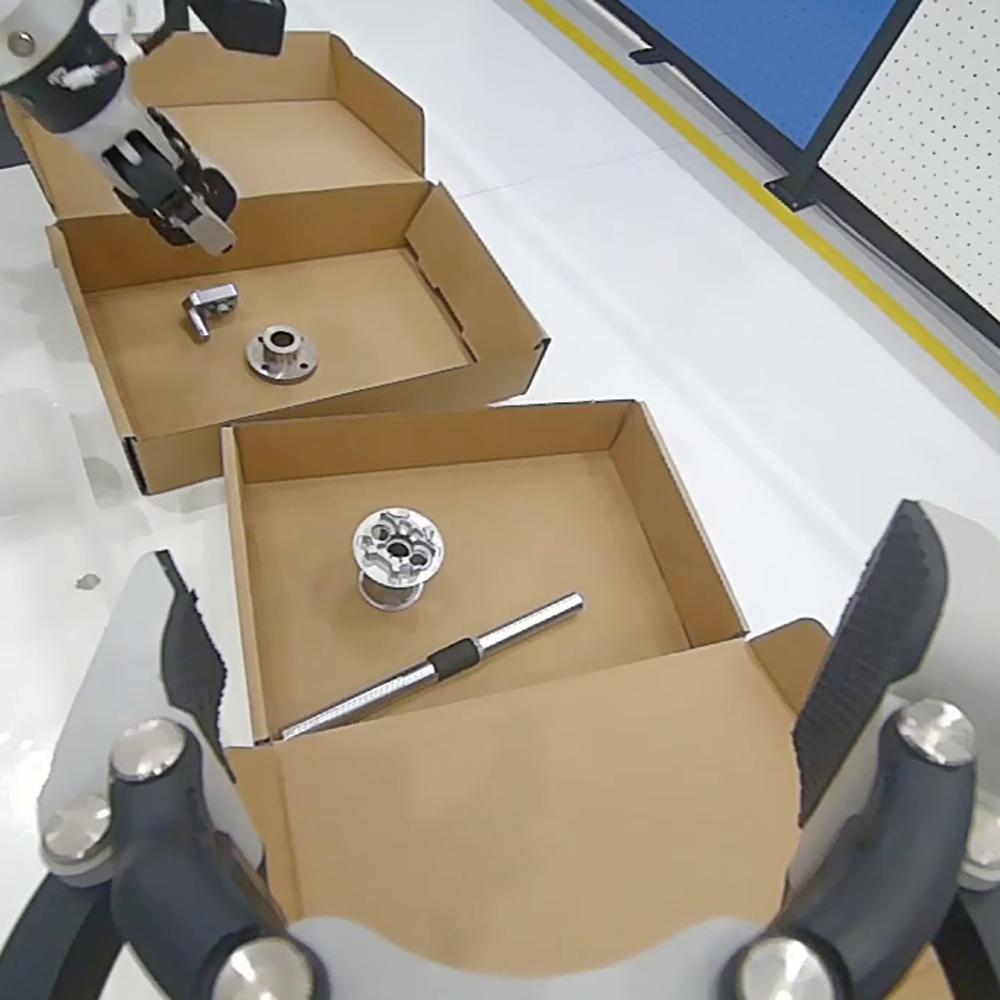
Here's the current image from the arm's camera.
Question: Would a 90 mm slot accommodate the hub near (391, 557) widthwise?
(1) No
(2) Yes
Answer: (2) Yes

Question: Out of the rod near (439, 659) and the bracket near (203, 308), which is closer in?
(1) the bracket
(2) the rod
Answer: (2) the rod

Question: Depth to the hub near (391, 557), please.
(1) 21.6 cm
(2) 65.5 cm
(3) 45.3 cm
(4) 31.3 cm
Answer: (3) 45.3 cm

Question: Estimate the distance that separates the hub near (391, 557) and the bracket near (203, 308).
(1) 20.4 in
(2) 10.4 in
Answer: (2) 10.4 in

